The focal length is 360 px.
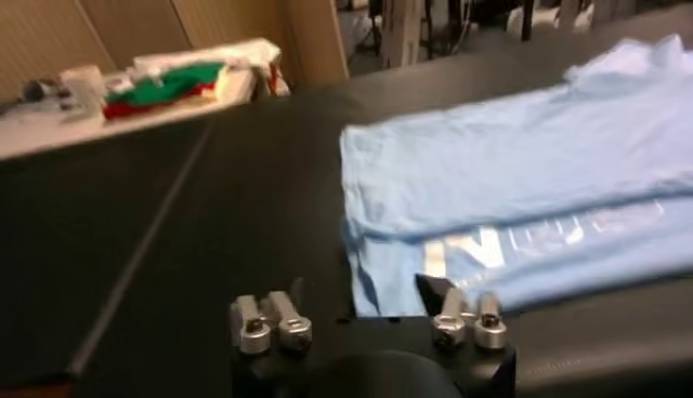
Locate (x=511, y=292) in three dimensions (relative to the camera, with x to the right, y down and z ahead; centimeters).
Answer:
(11.4, 6.4, 24.5)

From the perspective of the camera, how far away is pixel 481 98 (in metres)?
0.500

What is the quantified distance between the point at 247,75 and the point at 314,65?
100.7 centimetres

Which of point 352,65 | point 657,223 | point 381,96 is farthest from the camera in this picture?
point 352,65

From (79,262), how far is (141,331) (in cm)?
15.3

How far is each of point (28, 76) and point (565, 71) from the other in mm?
2203

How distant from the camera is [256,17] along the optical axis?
172.7 cm

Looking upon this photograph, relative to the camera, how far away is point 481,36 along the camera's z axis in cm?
333.2

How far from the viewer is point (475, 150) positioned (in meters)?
0.389

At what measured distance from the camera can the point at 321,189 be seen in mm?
402

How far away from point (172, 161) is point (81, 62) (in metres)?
1.747

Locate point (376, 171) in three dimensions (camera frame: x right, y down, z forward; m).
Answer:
(0.032, -0.031, 0.390)

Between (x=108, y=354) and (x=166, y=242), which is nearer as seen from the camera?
(x=108, y=354)

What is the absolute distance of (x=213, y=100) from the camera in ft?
2.354

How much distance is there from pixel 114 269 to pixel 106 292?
0.030 m

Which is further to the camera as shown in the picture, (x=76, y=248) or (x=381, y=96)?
(x=381, y=96)

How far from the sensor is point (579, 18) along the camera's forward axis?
2570 millimetres

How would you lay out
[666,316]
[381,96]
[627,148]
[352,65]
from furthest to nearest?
[352,65] → [381,96] → [627,148] → [666,316]

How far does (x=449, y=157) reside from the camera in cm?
38.8

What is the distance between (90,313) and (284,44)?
1.806 meters

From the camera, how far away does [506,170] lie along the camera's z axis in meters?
0.352

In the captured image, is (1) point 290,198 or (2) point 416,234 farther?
(1) point 290,198

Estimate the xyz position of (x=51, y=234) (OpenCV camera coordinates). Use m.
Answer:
(-0.366, 0.042, 0.435)
